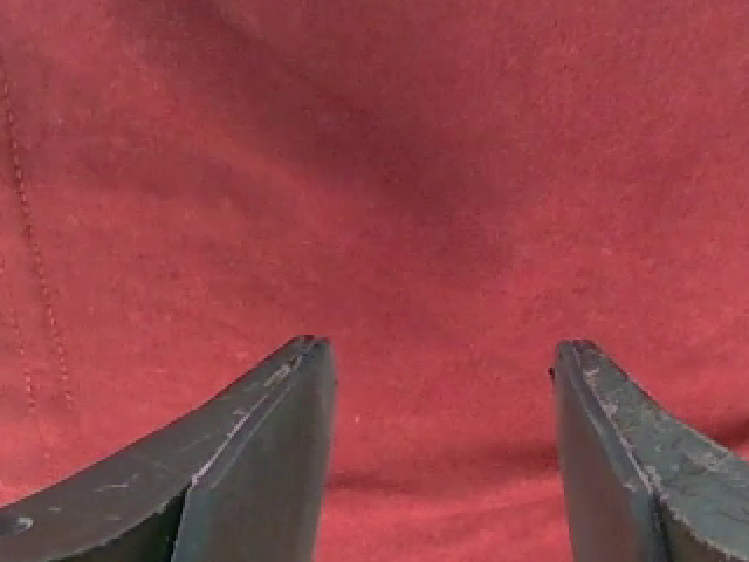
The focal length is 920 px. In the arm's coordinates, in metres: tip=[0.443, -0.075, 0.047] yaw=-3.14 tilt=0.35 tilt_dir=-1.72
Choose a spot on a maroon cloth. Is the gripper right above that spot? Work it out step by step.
Maroon cloth: pixel (186, 99)
Spot straight below the gripper: (438, 270)
Offset right in the picture ≈ -0.040 m
Offset up in the picture ≈ 0.035 m
Picture right, in the arm's axes = (cos(yaw), sin(yaw)) = (cos(-3.14), sin(-3.14)) = (-1.000, -0.002)
Picture up, in the arm's axes = (-sin(yaw), cos(yaw)) = (0.002, -1.000)
Move = offset right × picture right + offset up × picture up = -0.040 × (-1.000, -0.002) + 0.035 × (0.002, -1.000) = (0.040, -0.035) m
Target = tip + move = (0.443, -0.075) + (0.040, -0.035) = (0.483, -0.110) m
Distance to move = √(0.040² + (-0.035)²) = 0.053 m
Lined up (within 0.02 m)? 0.053 ≥ 0.02, so no
